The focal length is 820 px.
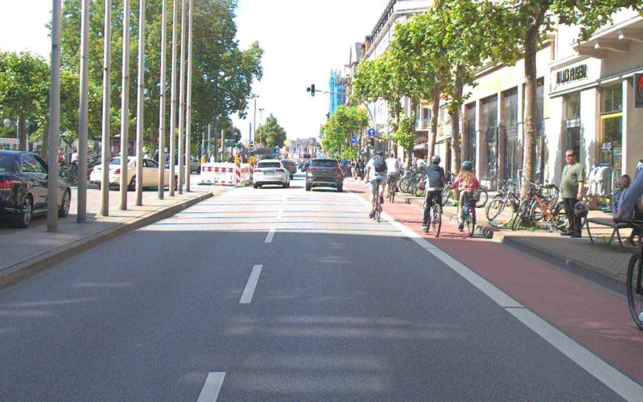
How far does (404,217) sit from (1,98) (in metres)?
22.1

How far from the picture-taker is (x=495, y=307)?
874cm

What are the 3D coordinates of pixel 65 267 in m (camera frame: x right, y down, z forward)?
(-3.65, 0.90, 11.88)

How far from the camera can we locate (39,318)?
8242mm

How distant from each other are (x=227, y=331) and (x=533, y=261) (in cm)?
703

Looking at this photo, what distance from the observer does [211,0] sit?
79.3 metres

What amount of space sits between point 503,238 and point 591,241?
192 centimetres

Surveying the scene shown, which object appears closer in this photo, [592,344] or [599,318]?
[592,344]

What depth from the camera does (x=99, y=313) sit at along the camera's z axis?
27.7ft

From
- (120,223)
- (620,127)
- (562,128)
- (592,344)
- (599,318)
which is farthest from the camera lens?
(562,128)

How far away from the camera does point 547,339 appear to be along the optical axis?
286 inches

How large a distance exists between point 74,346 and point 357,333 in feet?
7.93

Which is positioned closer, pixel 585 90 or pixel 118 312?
pixel 118 312

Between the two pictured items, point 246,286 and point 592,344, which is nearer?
point 592,344

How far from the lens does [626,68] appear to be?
2408 centimetres

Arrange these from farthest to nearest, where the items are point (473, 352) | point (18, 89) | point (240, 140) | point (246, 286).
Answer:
point (240, 140) → point (18, 89) → point (246, 286) → point (473, 352)

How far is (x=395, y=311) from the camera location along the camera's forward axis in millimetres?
8439

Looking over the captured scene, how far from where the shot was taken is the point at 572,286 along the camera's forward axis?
10507mm

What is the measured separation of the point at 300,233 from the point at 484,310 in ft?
27.1

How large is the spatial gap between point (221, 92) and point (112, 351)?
2679 inches

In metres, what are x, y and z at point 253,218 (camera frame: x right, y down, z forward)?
(-1.72, 0.42, 20.89)

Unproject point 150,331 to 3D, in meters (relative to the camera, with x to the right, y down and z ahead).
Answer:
(-1.53, 1.11, 7.47)

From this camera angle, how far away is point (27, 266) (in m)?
10.9
